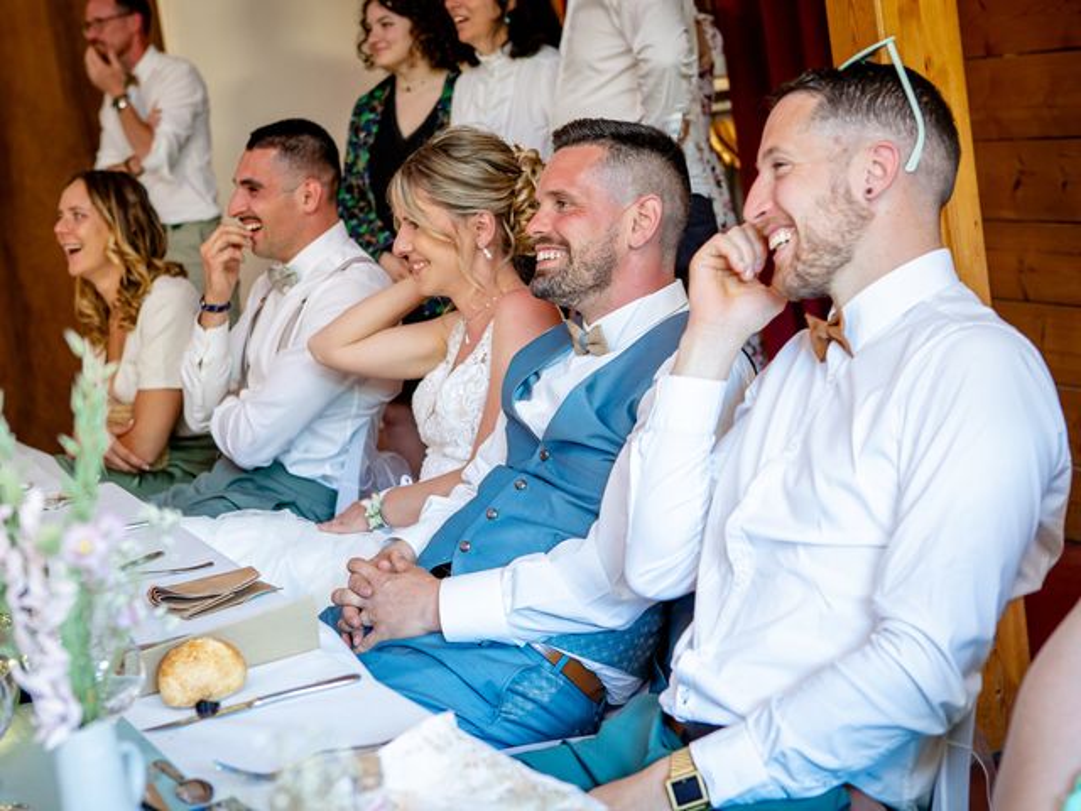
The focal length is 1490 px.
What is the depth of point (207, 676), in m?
1.78
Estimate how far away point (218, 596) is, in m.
2.09
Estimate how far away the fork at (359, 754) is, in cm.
156.3
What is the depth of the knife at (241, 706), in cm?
175.7
